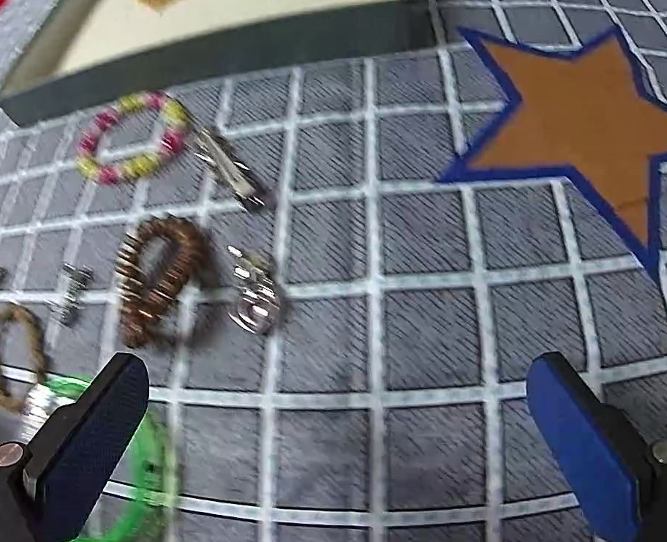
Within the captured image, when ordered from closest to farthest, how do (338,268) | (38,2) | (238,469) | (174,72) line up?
1. (238,469)
2. (338,268)
3. (174,72)
4. (38,2)

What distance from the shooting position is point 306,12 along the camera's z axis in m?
0.195

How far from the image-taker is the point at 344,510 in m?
0.142

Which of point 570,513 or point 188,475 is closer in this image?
point 570,513

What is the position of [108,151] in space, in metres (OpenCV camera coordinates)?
(-0.132, -0.068, 0.234)

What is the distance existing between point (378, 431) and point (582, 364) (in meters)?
0.077

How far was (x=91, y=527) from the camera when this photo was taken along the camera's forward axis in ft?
0.498

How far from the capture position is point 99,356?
18.3cm

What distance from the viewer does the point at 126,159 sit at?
0.746 feet

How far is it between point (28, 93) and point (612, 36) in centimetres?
37.8

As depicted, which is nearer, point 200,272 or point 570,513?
point 570,513

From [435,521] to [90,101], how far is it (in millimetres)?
299

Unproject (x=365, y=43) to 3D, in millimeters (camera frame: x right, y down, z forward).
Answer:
(17, -118, 214)

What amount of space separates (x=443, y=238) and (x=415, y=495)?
0.097m

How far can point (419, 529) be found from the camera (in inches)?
5.29

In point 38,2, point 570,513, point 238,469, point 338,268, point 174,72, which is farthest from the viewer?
point 38,2

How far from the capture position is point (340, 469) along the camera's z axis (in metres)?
0.147

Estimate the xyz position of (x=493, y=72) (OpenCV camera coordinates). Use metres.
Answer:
(0.081, -0.099, 0.202)

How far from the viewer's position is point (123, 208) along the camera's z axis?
0.701ft

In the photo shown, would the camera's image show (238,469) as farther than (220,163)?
No

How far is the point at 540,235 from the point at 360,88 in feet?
0.377

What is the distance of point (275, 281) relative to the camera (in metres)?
0.181

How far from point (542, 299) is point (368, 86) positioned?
0.133 meters
